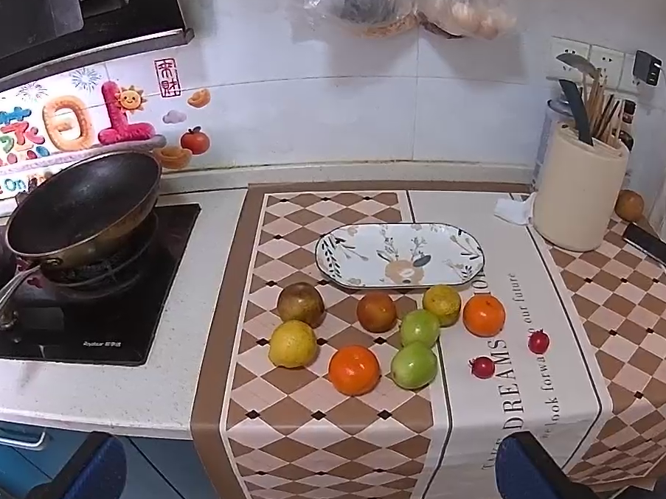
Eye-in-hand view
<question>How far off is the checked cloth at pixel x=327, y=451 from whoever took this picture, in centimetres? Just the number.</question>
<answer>55.9</answer>
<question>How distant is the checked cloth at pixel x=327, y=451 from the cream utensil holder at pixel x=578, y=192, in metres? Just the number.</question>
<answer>0.588</answer>
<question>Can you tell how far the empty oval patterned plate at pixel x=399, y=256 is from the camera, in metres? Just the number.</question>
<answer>0.737</answer>
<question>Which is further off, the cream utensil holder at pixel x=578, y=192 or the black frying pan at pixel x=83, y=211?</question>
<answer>black frying pan</answer>
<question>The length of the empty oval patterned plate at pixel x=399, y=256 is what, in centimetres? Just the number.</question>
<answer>28.0</answer>
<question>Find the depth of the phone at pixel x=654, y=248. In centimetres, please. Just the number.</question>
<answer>71.2</answer>
